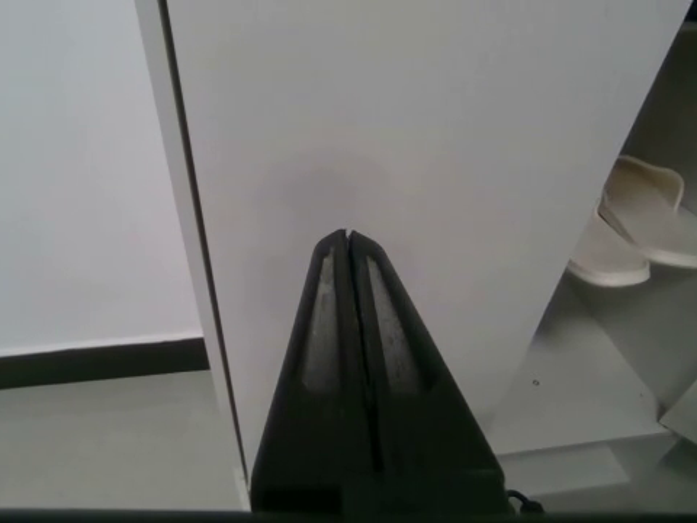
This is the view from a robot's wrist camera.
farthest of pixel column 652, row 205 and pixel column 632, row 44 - pixel column 652, row 205
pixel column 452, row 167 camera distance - 28.2 cm
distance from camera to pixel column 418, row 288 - 33.9 cm
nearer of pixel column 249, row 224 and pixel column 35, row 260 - pixel column 249, row 224
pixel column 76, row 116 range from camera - 51.1 cm
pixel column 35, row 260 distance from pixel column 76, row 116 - 22.7 cm
